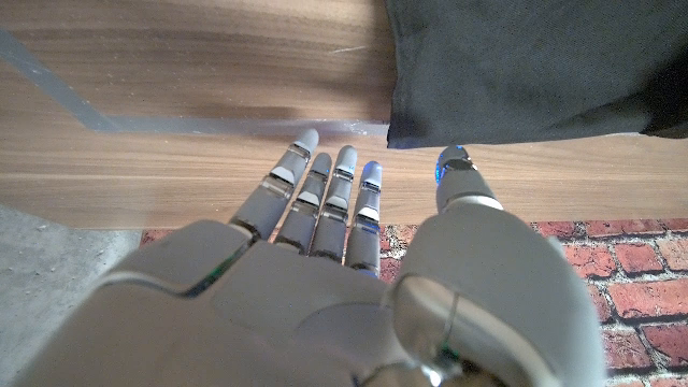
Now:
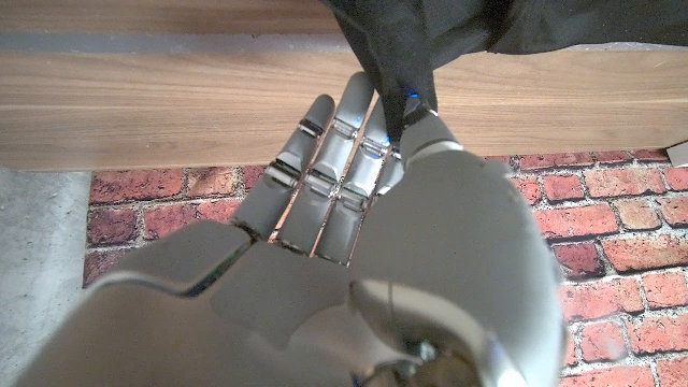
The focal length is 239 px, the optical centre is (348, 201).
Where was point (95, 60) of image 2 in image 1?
[211, 140]
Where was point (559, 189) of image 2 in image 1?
[634, 260]
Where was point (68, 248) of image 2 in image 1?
hidden
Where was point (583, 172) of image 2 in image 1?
[656, 241]
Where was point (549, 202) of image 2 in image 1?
[627, 275]
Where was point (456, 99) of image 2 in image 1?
[551, 174]
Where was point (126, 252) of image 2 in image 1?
hidden
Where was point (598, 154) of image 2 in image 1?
[666, 221]
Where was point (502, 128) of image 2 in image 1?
[581, 198]
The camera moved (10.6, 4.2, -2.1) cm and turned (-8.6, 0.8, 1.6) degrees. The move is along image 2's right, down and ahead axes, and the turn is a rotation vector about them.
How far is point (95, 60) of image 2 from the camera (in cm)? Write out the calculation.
Same point in image 1: (211, 140)
Lens distortion: small, but non-square pixels can throw off triangulation
Estimated depth ≈ 21.8 cm
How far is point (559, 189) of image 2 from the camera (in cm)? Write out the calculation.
Same point in image 1: (634, 260)
Lens distortion: small
Without the rotation = (634, 260) rotated by (8.6, -0.8, -1.6) degrees = (621, 215)
Disparity in x = 621 − 559 = 62 px
Pixels from centre = 621 − 348 = 273 px
Depth = (focal length × move right − pixels from centre × move ahead) ÷ disparity = (239 × 10.6 − 273 × (-2.1)) ÷ 62 = (2533.4 − (-573.3)) ÷ 62 = 3106.7 ÷ 62 = 50.1 cm
